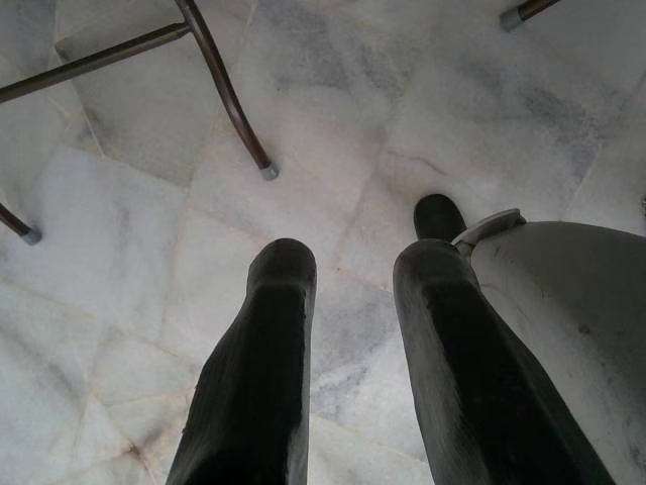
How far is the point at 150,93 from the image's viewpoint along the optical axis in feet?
2.090

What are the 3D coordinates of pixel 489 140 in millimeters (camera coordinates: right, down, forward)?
(231, -138, 577)

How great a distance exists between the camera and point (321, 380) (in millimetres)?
648

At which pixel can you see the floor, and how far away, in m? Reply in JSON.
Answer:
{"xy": [132, 253], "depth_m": 0.676}

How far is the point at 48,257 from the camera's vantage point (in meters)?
0.704

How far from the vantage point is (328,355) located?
64.1 centimetres

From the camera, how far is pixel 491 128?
57.7 centimetres

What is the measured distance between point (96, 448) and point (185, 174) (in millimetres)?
514

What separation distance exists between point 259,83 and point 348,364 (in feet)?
1.453

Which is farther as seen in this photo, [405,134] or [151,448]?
[151,448]

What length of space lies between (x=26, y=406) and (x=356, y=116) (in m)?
0.770

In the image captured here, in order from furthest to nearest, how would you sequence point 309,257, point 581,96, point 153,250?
1. point 153,250
2. point 581,96
3. point 309,257

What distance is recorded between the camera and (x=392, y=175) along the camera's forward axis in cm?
59.7

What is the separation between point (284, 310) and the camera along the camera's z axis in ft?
0.235

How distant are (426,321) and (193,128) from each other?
629mm

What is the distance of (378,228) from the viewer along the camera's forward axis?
0.608m

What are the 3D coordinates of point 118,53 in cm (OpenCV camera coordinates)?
(-28.4, -25.8, 57.4)

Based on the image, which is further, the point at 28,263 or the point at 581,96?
the point at 28,263
